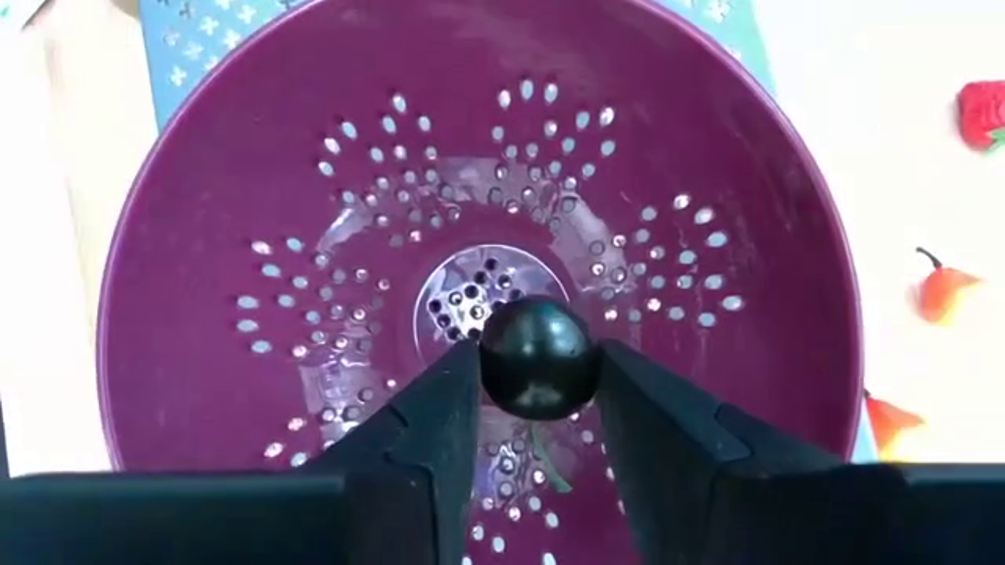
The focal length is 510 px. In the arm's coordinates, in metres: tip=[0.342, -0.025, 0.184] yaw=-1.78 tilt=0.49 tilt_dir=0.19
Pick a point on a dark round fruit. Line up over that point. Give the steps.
Dark round fruit: at (536, 353)
Going straight down, the gripper lands at: (550, 368)
Error right in the image ≈ -0.001 m
Error up in the image ≈ 0.003 m
Image right, in the arm's axes = (cos(yaw), sin(yaw)) = (cos(-1.78), sin(-1.78)) = (-0.208, -0.978)
Image up, in the arm's axes = (-sin(yaw), cos(yaw)) = (0.978, -0.208)
Move = error right × image right + error up × image up = -0.001 × (-0.208, -0.978) + 0.003 × (0.978, -0.208) = (0.003, 0.000) m
Goal = tip + move = (0.342, -0.025) + (0.003, 0.000) = (0.345, -0.025) m
Distance to move = √(0.003² + 0.000²) = 0.003 m
Already lined up (within 0.02 m)? 0.003 < 0.02, so yes
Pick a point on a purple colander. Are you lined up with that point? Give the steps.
Purple colander: at (470, 204)
Going straight down, the gripper lands at: (550, 368)
Error right in the image ≈ -0.027 m
Error up in the image ≈ 0.044 m
Image right, in the arm's axes = (cos(yaw), sin(yaw)) = (cos(-1.78), sin(-1.78)) = (-0.208, -0.978)
Image up, in the arm's axes = (-sin(yaw), cos(yaw)) = (0.978, -0.208)
Move = error right × image right + error up × image up = -0.027 × (-0.208, -0.978) + 0.044 × (0.978, -0.208) = (0.049, 0.017) m
Goal = tip + move = (0.342, -0.025) + (0.049, 0.017) = (0.391, -0.008) m
Distance to move = √(0.049² + 0.017²) = 0.052 m
Lined up (within 0.02 m)? 0.052 ≥ 0.02, so no
